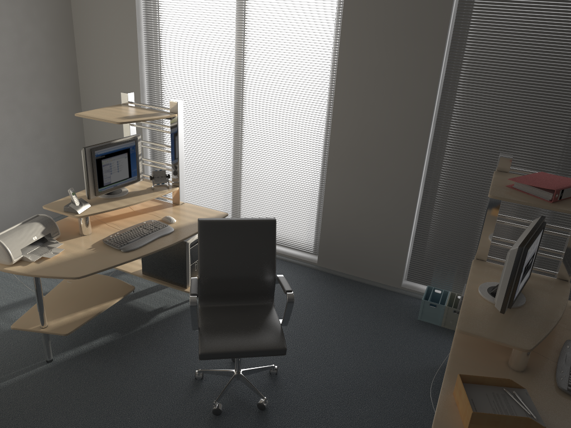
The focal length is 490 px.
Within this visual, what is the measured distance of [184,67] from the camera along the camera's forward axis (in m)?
4.63

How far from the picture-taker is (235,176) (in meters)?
4.80

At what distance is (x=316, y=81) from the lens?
13.5ft

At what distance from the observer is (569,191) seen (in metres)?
2.49

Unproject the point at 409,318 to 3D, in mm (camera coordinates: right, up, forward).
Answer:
(1008, -850, 4019)

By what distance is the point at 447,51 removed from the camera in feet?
12.1

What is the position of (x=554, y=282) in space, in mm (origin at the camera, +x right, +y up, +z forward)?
(1578, -404, 2900)

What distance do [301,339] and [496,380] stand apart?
1.73 metres

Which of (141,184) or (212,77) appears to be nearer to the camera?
(141,184)

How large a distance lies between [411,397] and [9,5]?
14.8 feet

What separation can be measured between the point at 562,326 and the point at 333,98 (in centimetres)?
244

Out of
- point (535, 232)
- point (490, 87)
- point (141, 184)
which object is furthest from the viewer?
point (141, 184)

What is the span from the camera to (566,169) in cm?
356

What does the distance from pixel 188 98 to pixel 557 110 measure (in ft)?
10.3

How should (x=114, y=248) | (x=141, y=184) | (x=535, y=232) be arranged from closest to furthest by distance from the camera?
(x=535, y=232) < (x=114, y=248) < (x=141, y=184)

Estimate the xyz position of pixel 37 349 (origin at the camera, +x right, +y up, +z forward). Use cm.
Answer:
(-171, -93, 340)

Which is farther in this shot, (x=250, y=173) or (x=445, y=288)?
(x=250, y=173)

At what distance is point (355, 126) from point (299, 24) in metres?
0.99

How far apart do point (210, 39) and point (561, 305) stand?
3.44 metres

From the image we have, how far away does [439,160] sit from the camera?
3925 millimetres

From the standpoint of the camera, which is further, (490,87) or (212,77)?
(212,77)

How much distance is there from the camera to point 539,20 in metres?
3.33

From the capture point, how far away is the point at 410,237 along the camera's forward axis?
4177 mm
